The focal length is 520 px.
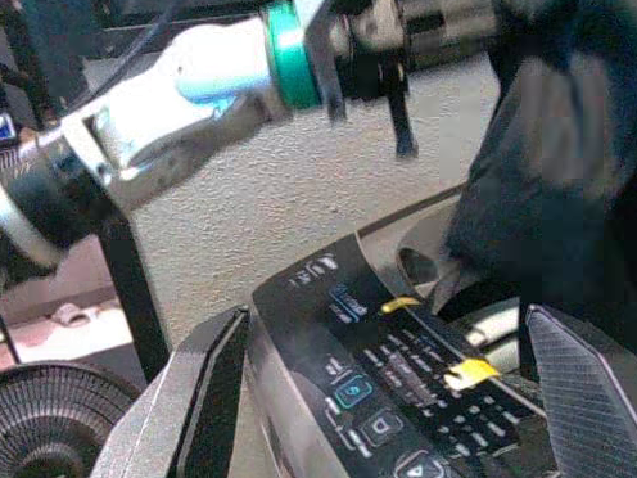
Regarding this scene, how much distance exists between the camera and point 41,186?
0.26m

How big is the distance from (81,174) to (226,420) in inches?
8.22

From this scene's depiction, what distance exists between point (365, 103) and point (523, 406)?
169 millimetres

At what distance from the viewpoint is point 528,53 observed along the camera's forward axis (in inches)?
10.10

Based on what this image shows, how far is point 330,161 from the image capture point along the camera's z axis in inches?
22.06

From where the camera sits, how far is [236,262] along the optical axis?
0.55 metres

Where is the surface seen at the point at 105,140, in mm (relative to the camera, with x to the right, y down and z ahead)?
(-106, -49, 261)

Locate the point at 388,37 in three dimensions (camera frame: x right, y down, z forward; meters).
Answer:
(0.033, -0.095, 0.244)

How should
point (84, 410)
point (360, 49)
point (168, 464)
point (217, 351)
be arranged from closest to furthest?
point (168, 464), point (217, 351), point (360, 49), point (84, 410)

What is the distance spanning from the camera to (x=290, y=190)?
55.3cm

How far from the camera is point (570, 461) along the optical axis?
88mm

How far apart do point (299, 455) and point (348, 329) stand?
3.11 inches

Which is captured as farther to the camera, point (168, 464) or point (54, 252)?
point (54, 252)

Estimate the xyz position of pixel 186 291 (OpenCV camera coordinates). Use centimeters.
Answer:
(-13.6, 5.4, 53.6)

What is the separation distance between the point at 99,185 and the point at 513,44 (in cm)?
22.2

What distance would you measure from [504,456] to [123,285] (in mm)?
415

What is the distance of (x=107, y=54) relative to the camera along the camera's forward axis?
1.443ft

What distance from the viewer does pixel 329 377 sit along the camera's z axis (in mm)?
276

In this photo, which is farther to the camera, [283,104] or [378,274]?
[378,274]

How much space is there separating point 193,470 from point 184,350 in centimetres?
2.3

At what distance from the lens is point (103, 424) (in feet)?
2.29

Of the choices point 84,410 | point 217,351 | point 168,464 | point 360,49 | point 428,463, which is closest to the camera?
point 168,464

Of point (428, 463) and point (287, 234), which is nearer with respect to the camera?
point (428, 463)
